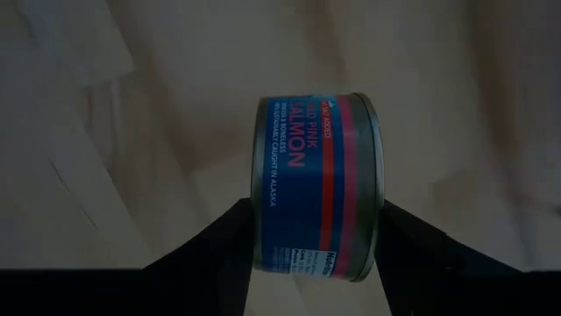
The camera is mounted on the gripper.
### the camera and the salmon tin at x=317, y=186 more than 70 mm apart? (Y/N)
Y

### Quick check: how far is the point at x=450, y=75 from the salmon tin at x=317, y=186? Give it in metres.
Roughly 0.211 m.

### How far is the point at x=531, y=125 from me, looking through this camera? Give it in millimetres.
Estimated at 259 mm.

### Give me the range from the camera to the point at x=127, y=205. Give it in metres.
0.207 m.

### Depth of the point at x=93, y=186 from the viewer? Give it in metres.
It's roughly 0.200 m from the lens.

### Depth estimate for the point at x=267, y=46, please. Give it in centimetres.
About 20.6 cm from the camera.

